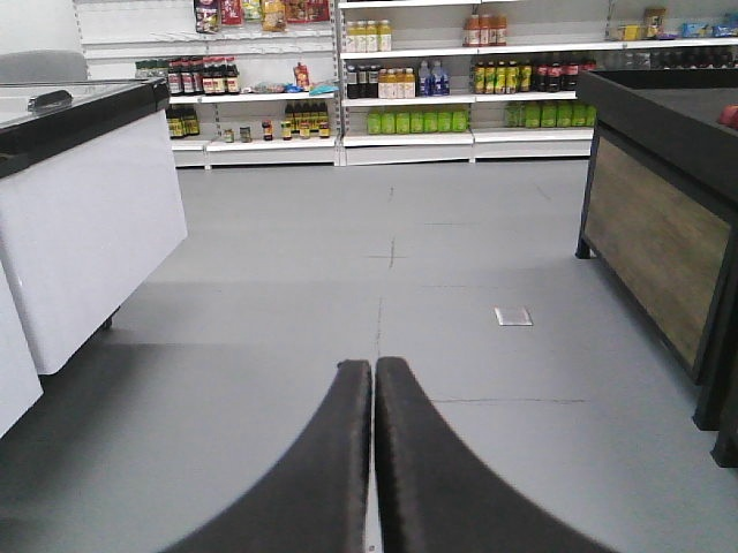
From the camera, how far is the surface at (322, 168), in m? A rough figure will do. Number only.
3.9
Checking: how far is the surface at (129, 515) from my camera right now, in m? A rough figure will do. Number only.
1.3
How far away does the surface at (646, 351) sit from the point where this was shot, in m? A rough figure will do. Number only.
1.8
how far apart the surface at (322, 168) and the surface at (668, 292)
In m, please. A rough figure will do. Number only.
2.6
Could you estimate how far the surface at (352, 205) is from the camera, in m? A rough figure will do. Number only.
3.2
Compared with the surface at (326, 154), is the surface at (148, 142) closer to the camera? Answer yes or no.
yes
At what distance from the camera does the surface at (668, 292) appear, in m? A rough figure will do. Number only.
1.6
